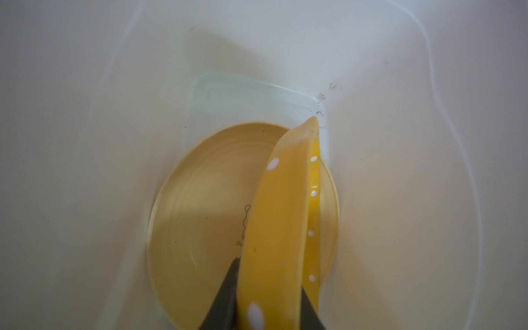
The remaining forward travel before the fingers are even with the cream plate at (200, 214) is 3 in.
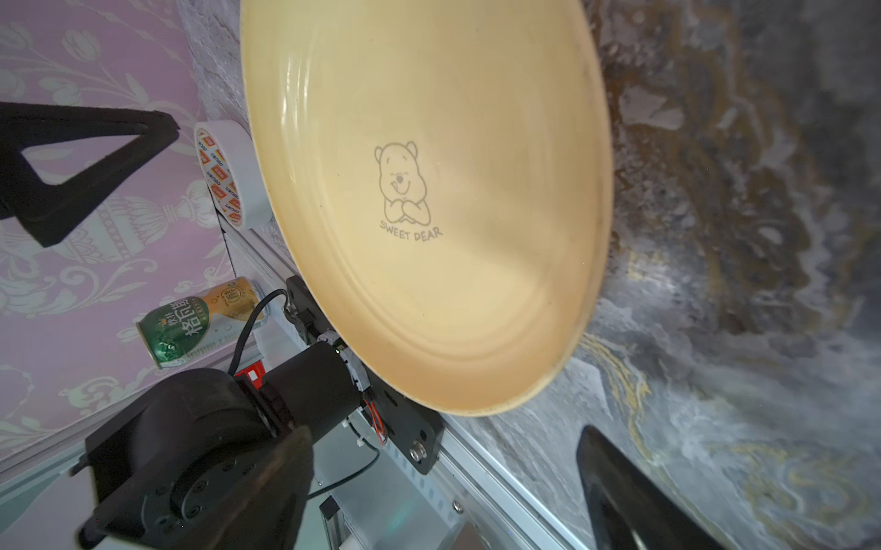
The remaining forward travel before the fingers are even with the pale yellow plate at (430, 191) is 3 in.
